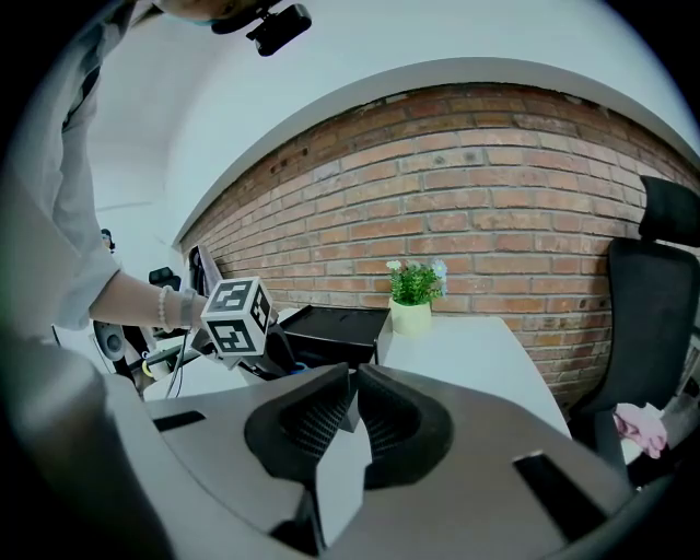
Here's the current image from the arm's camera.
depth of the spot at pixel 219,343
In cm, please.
17.0 centimeters.
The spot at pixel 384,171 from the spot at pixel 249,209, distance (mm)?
731 millimeters.
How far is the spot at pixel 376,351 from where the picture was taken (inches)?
10.9 inches.
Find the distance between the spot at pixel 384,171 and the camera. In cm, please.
45.0 centimeters.
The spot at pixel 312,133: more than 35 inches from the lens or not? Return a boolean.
False
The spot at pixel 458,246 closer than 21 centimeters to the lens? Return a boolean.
False
